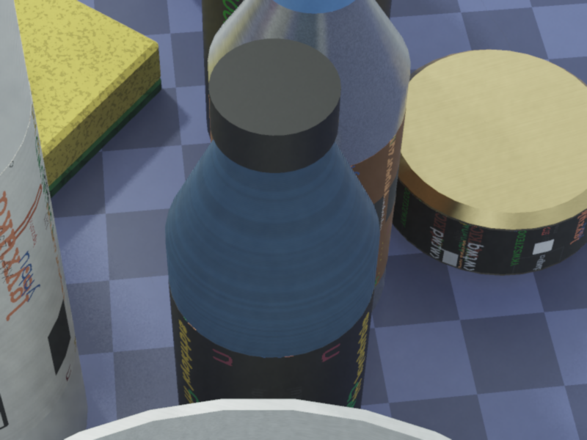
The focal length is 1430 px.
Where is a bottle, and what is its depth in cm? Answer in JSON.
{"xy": [272, 239], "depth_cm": 33.7}
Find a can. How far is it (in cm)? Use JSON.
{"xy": [494, 163], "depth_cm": 49.6}
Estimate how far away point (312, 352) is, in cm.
36.4
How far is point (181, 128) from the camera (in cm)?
54.9
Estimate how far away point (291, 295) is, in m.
0.346
